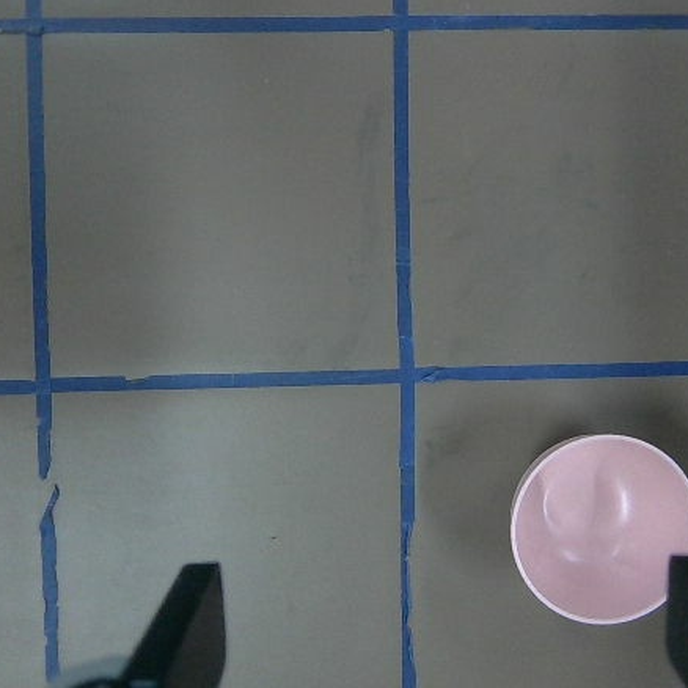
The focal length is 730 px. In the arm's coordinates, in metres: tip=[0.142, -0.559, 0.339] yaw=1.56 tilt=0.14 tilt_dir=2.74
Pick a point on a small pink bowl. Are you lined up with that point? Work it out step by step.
Small pink bowl: at (603, 528)
Going straight down, the gripper lands at: (384, 410)
Error right in the image ≈ 0.149 m
Error up in the image ≈ -0.085 m
Image right, in the arm's axes = (cos(yaw), sin(yaw)) = (cos(1.56), sin(1.56)) = (0.011, 1.000)
Image up, in the arm's axes = (-sin(yaw), cos(yaw)) = (-1.000, 0.011)
Move = error right · image right + error up · image up = 0.149 · (0.011, 1.000) + (-0.085) · (-1.000, 0.011) = (0.087, 0.148) m
New position = tip + move = (0.142, -0.559) + (0.087, 0.148) = (0.229, -0.411) m
Distance to move = √(0.087² + 0.148²) = 0.172 m
Lined up (within 0.02 m)? 0.172 ≥ 0.02, so no
